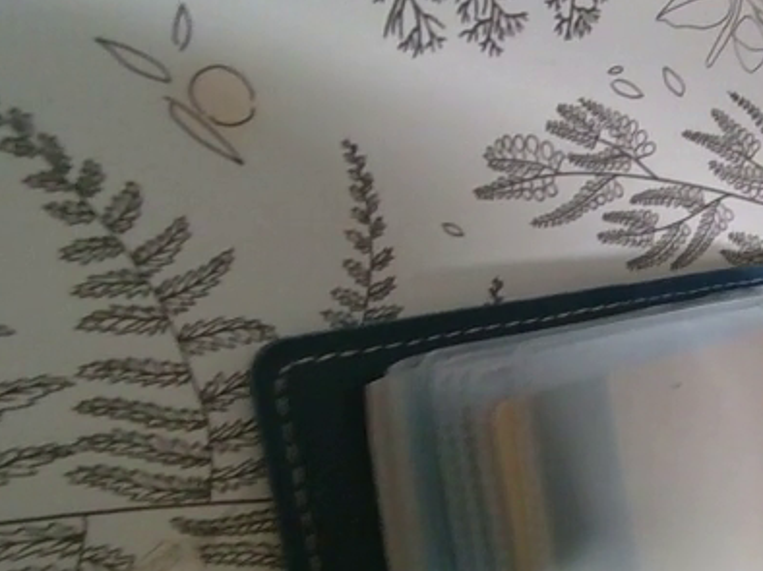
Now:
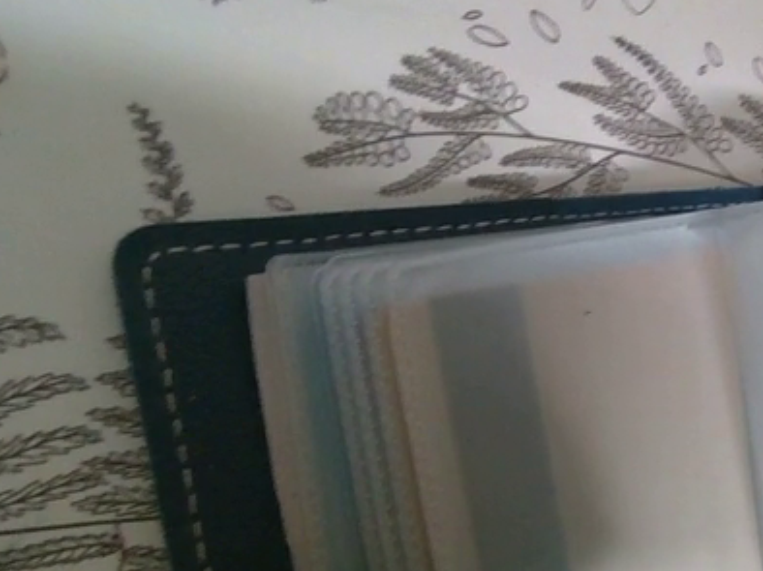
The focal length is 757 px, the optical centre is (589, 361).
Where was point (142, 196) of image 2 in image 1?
[346, 221]
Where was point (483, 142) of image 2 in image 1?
[617, 182]
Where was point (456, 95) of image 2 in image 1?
[598, 140]
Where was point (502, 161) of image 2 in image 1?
[631, 200]
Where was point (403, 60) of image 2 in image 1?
[558, 108]
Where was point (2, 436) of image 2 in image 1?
[227, 420]
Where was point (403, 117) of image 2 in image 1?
[555, 158]
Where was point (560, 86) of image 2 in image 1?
[683, 134]
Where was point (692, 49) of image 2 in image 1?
out of view
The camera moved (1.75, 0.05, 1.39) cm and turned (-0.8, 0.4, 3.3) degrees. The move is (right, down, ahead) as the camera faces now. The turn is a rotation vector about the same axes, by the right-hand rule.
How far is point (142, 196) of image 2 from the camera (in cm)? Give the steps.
Match in image 1: (346, 221)
Lens distortion: small
Corrected for the turn = (346, 221) rotated by (0.8, -0.4, -3.3) degrees = (332, 224)
Parallax in x = 332 - 142 = 190 px
Pixels from centre = 332 - 589 = -257 px
Depth = (focal length * move right - pixels from centre * move ahead) / parallax = (757 * 1.75 - (-257) * 1.39) / 190 = (1324.75 - (-357.23)) / 190 = 1681.98 / 190 = 8.9 cm
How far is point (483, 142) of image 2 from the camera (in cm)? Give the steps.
Match in image 1: (617, 182)
Lens distortion: small
Corrected for the turn = (617, 182) rotated by (0.8, -0.4, -3.3) degrees = (601, 170)
Parallax in x = 601 - 483 = 118 px
Pixels from centre = 601 - 589 = 12 px
Depth = (focal length * move right - pixels from centre * move ahead) / parallax = (757 * 1.75 - 12 * 1.39) / 118 = (1324.75 - 16.68) / 118 = 1308.07 / 118 = 11.1 cm
